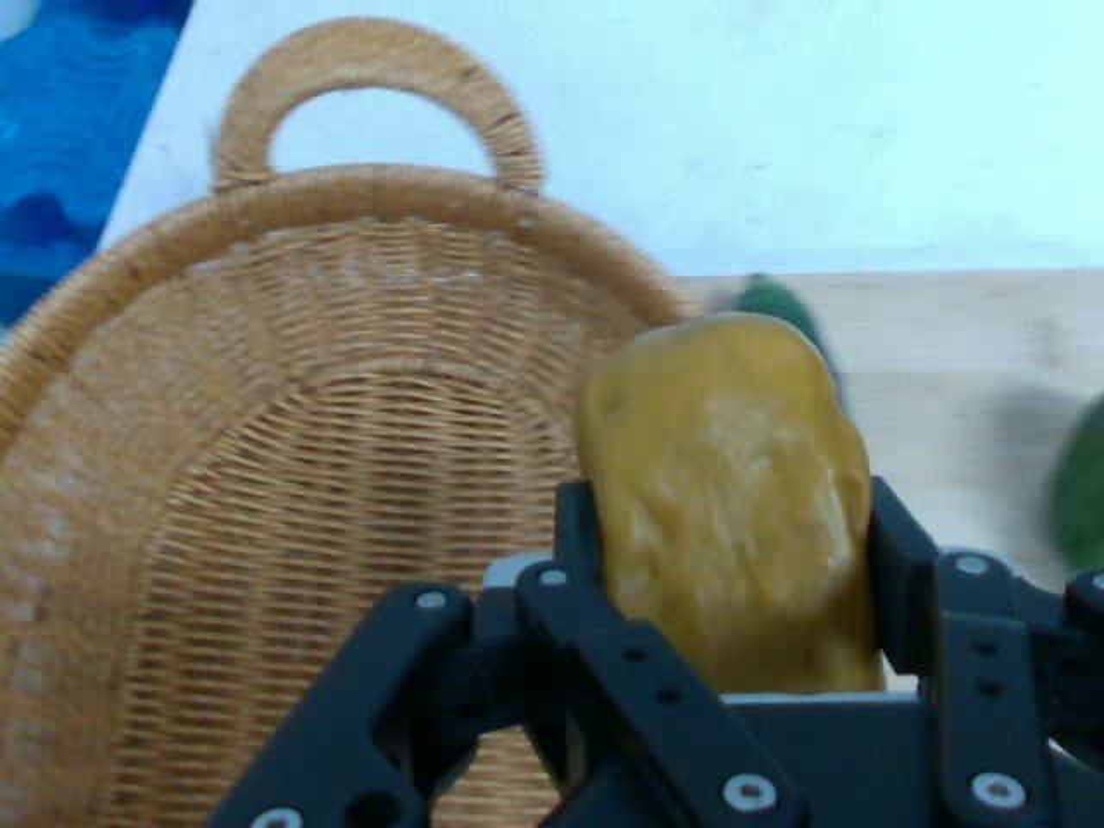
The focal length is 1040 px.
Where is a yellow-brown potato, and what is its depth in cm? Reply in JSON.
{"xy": [733, 502], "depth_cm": 17.0}
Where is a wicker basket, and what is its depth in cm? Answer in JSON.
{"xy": [257, 485], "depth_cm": 38.9}
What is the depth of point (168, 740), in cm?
35.6
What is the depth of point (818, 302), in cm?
42.4
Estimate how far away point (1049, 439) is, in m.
0.406
